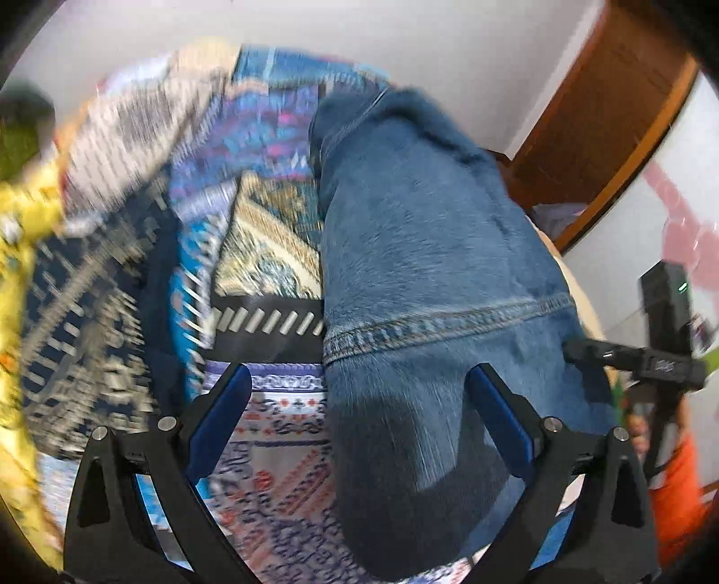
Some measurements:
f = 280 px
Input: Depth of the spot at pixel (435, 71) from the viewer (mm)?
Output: approximately 1105 millimeters
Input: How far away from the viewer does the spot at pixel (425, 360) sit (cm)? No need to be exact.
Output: approximately 11 centimeters
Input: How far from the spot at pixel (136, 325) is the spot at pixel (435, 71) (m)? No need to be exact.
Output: approximately 1.64 meters
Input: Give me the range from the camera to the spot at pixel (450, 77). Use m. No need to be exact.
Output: approximately 1.16 meters
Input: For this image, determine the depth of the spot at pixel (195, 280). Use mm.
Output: approximately 153 millimeters
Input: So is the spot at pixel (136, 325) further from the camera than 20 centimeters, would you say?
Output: no
